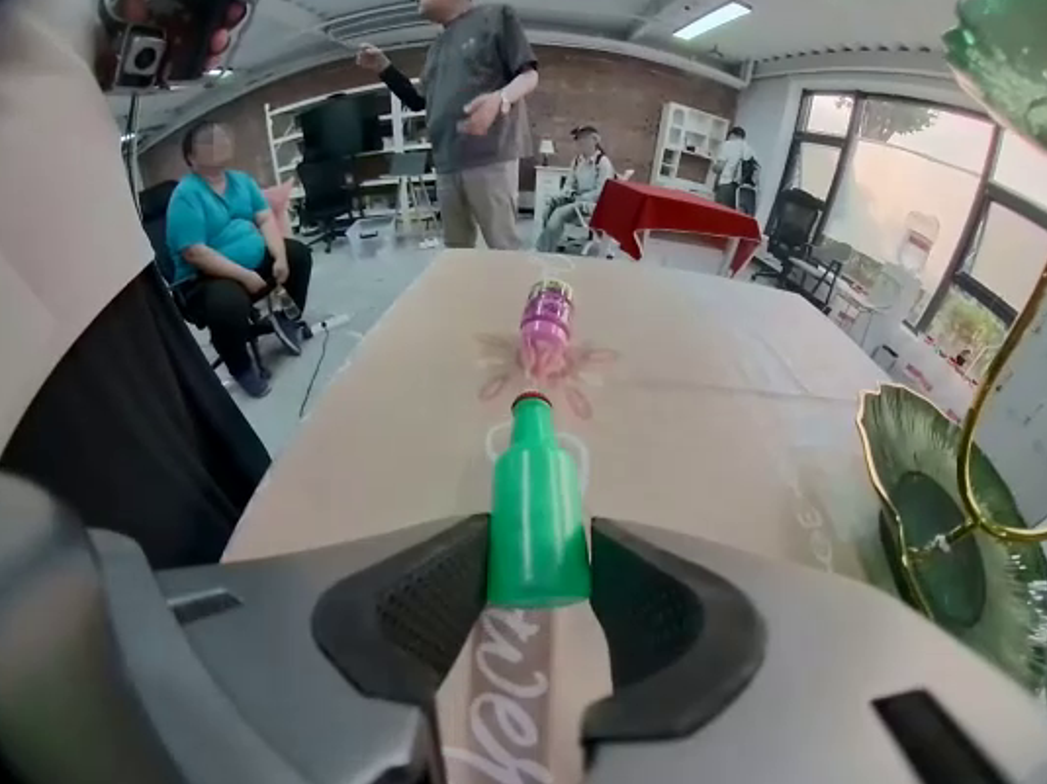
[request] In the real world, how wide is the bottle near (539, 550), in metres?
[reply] 0.031 metres
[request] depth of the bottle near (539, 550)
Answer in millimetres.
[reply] 88 millimetres
